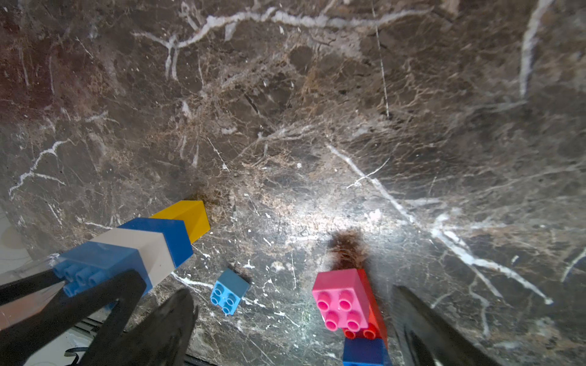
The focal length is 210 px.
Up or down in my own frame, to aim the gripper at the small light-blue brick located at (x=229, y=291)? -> down
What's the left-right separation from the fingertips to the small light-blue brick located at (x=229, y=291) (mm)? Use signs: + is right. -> -68
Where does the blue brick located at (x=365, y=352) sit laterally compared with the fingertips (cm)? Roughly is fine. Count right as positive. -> +6
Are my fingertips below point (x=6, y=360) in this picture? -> no
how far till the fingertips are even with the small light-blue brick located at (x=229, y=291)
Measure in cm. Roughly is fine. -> 8
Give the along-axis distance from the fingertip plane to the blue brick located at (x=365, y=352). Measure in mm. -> 26
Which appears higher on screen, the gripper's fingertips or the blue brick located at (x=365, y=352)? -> the gripper's fingertips
